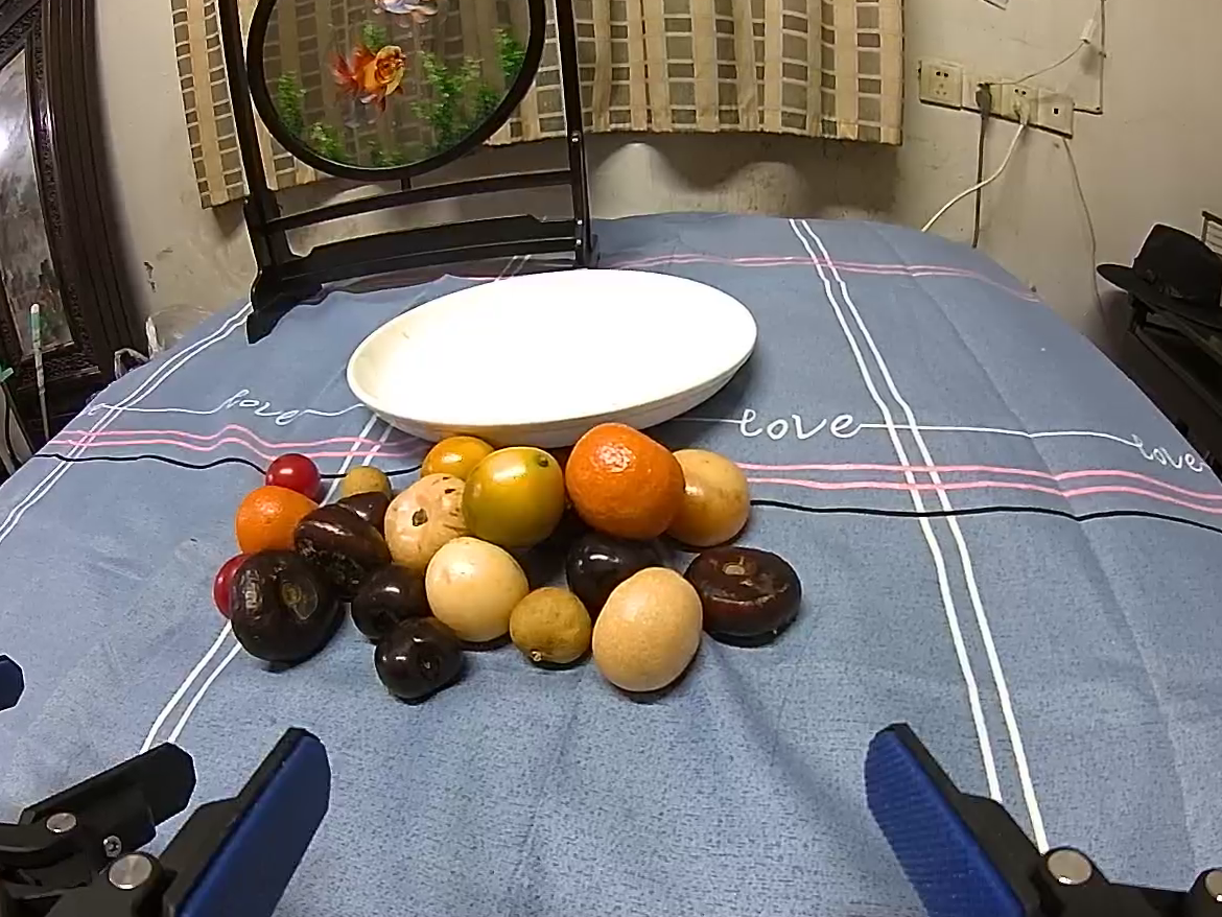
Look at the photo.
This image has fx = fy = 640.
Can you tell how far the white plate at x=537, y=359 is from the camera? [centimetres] Estimated at 41.7 centimetres.
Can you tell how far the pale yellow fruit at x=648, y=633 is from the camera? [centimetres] Estimated at 19.7 centimetres.
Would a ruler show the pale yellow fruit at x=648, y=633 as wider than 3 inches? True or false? false
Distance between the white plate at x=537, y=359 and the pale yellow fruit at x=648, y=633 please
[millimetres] I get 275 millimetres.
